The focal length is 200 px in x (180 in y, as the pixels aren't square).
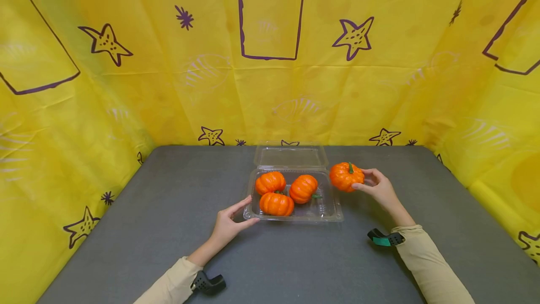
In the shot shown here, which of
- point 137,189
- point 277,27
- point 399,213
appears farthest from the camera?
point 137,189

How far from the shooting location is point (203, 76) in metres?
0.568

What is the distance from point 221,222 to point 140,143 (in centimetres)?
50.7

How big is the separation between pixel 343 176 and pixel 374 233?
0.147m

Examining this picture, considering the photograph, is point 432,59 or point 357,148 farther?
point 357,148

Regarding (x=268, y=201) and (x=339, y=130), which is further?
(x=339, y=130)

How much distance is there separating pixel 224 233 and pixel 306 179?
23.9 cm

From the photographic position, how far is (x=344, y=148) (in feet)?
2.333

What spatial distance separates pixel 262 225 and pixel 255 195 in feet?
0.278

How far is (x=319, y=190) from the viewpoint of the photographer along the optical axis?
0.562 metres

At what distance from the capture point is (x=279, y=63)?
0.526m

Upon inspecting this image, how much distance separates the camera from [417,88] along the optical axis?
567 millimetres

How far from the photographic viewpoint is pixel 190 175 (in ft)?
2.042

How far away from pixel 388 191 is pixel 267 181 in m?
0.278

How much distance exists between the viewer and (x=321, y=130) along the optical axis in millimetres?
692

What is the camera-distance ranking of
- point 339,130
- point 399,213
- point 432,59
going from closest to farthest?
point 399,213 → point 432,59 → point 339,130

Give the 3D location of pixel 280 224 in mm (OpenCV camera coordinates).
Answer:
(19, 206, 500)

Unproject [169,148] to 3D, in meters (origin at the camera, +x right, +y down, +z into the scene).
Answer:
(-0.387, -0.013, 0.731)

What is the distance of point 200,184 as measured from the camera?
59.5 cm

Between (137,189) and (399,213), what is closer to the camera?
(399,213)

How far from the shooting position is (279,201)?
45.5cm

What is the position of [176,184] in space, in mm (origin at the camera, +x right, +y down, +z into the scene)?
(-295, 114, 595)

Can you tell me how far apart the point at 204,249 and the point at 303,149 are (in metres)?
0.458
